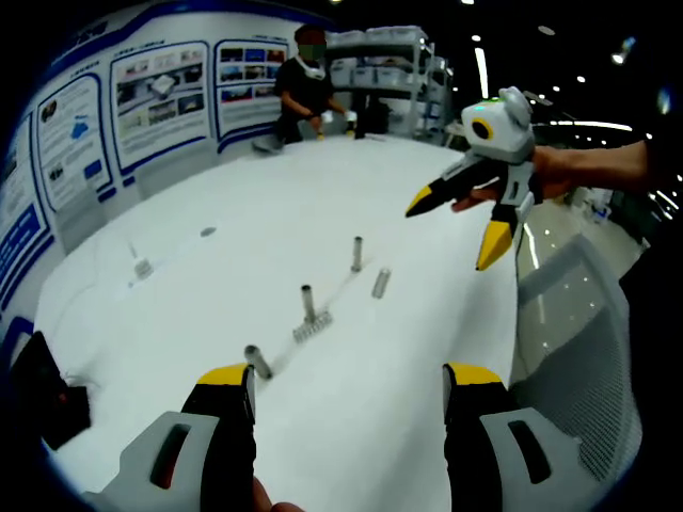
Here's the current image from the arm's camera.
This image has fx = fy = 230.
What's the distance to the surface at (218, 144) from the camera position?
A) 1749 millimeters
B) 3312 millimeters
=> A
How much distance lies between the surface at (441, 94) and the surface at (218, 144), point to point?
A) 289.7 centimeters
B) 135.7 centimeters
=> A
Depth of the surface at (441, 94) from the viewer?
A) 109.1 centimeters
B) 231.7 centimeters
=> B
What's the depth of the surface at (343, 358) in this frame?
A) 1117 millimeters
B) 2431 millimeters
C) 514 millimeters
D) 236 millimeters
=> D
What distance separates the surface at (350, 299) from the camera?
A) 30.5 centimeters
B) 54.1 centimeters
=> A
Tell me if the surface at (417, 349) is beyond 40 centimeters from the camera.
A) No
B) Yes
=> A
